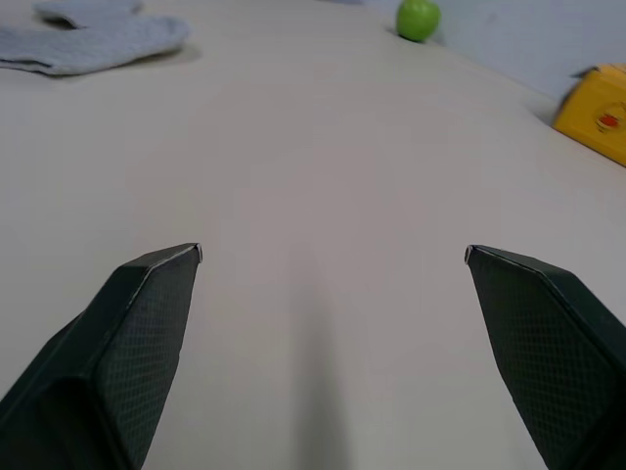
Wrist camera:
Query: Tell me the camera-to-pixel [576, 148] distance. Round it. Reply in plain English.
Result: The camera is 45 centimetres from pixel [576, 148].
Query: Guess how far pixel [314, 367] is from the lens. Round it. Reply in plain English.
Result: That's 16 centimetres.
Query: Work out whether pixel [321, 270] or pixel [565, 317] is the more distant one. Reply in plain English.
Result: Pixel [321, 270] lies farther out.
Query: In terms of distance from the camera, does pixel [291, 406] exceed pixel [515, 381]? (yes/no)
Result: yes
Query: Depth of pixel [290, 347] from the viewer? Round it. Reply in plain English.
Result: Pixel [290, 347] sits about 16 centimetres away.
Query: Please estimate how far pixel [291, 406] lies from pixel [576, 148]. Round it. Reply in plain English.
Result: Estimated: 48 centimetres.
